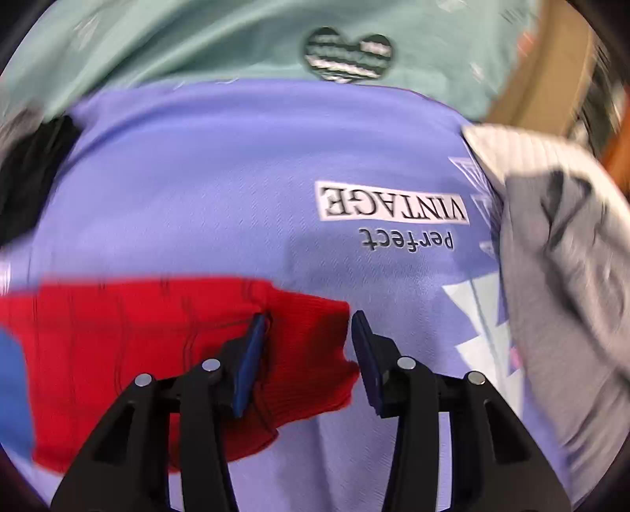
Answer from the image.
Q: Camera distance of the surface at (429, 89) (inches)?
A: approx. 12.5 inches
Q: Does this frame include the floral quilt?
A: nope
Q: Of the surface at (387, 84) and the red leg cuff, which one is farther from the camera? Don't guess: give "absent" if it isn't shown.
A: the surface at (387, 84)
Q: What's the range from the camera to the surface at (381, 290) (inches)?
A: approx. 6.3 inches
